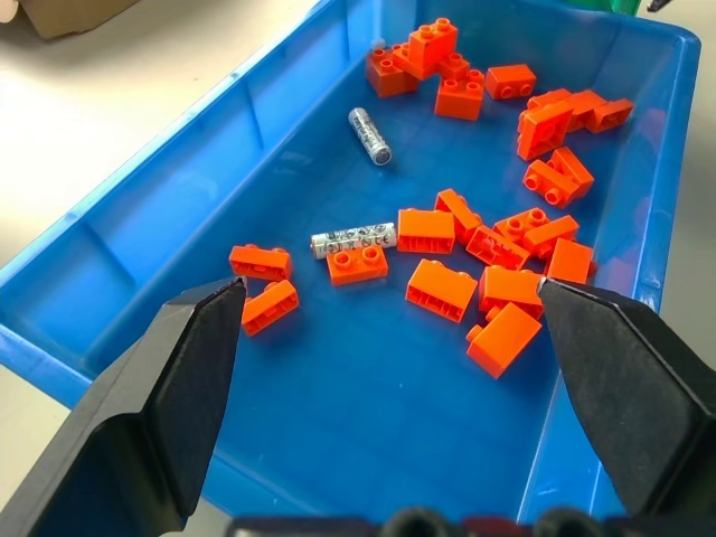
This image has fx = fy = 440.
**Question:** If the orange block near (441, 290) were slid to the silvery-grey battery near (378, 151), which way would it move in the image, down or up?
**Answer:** up

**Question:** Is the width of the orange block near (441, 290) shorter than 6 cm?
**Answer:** yes

